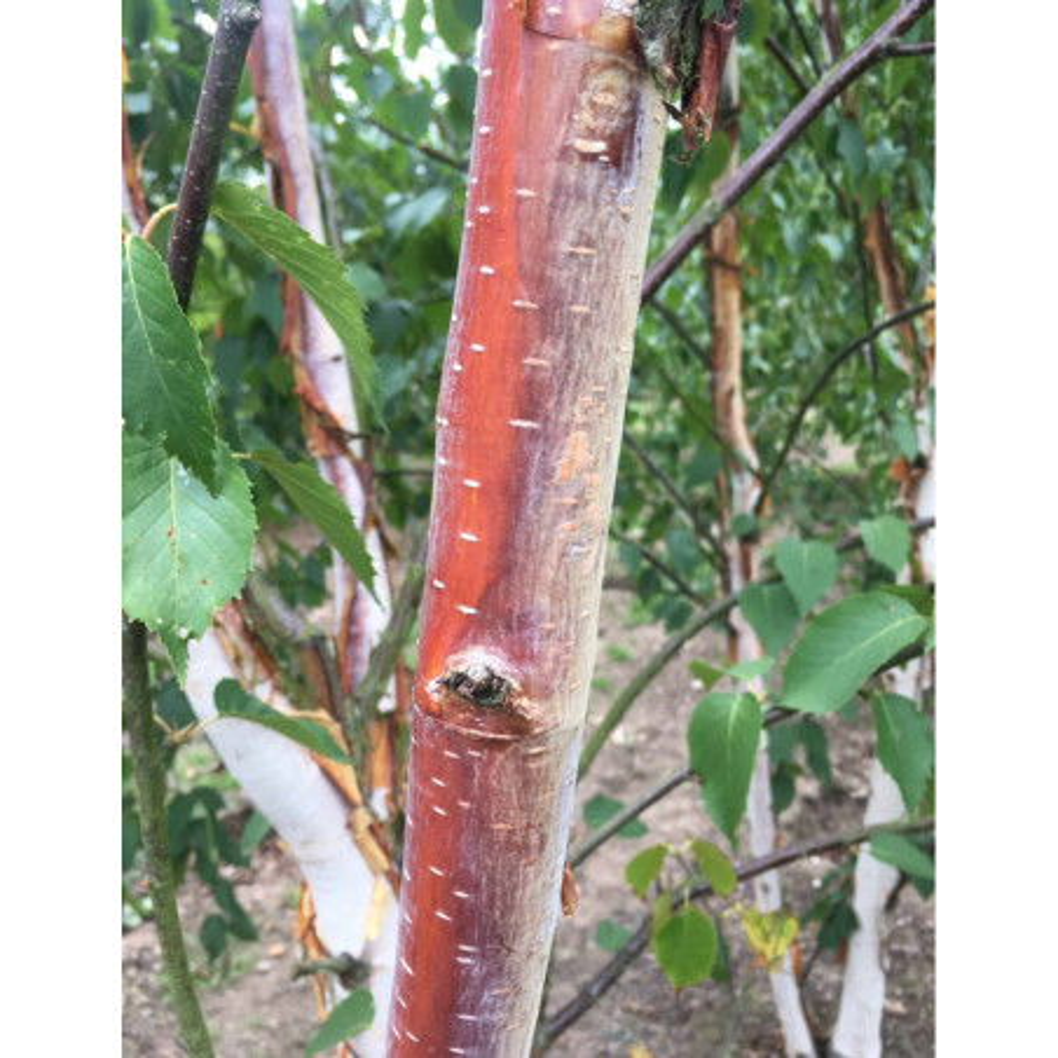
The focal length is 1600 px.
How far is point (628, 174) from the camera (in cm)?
45.2
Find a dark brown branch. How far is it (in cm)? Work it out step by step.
Pixel: (696, 895)
Endpoints: (537, 1035), (930, 820)
Size in pixels = sqrt((930 - 537)**2 + (1035 - 820)**2) = 448 px
Physical size ~ 23.8 cm
Depth = focal length * physical size / size in pixels = 1600 * 23.8 / 448 = 85.0 cm
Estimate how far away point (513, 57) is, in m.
0.451
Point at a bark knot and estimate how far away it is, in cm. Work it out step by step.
Pixel: (478, 684)
Endpoints: (441, 677), (513, 694)
Size in pixels = sqrt((513 - 441)**2 + (694 - 677)**2) = 74 px
Physical size ~ 2.1 cm
Depth = focal length * physical size / size in pixels = 1600 * 2.1 / 74 = 45.4 cm
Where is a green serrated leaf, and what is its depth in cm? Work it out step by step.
Pixel: (165, 366)
Endpoints: (132, 237), (211, 488)
Size in pixels = sqrt((211 - 132)**2 + (488 - 237)**2) = 263 px
Physical size ~ 7.6 cm
Depth = focal length * physical size / size in pixels = 1600 * 7.6 / 263 = 46.2 cm
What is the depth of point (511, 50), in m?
0.451
